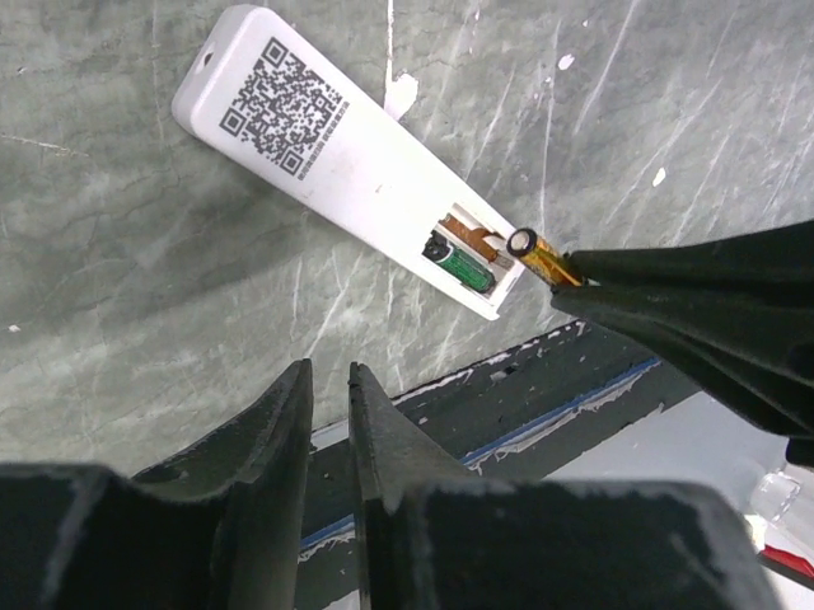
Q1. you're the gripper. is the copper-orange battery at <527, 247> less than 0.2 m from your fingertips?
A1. yes

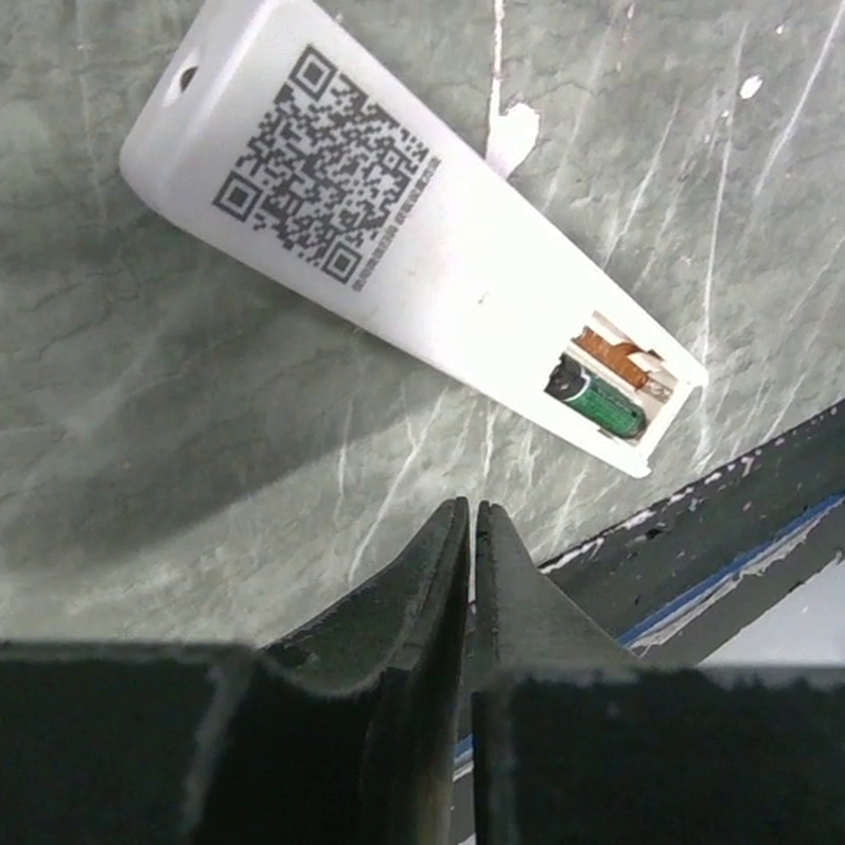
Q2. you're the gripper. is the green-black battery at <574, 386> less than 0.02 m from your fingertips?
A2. no

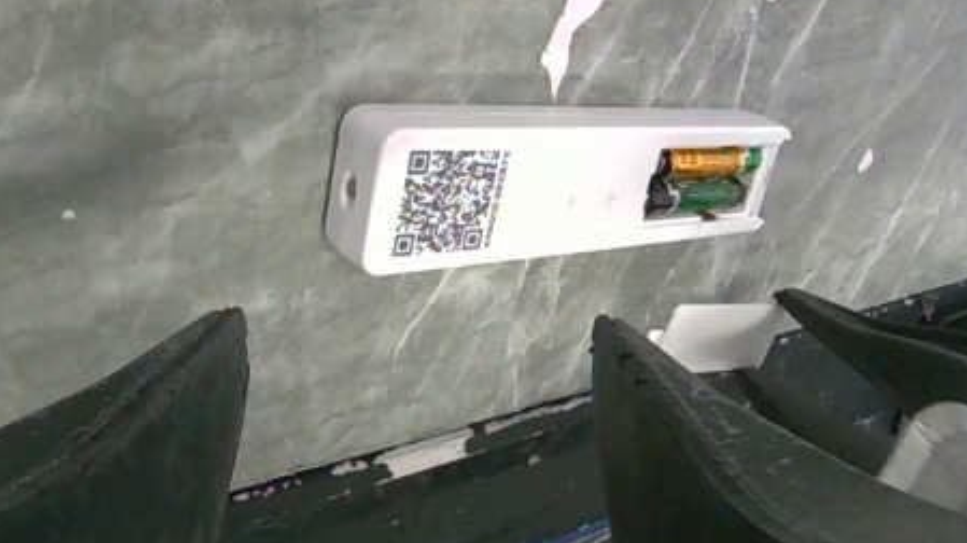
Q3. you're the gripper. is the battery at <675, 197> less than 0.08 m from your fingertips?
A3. no

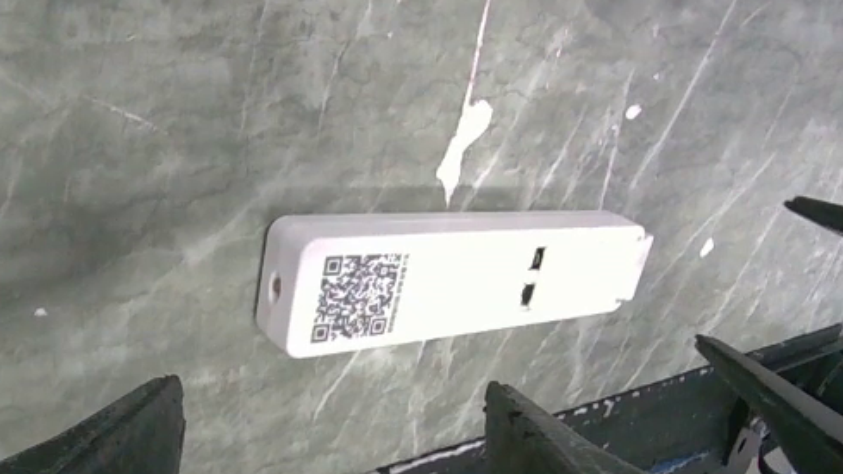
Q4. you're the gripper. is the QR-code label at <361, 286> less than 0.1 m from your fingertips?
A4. yes

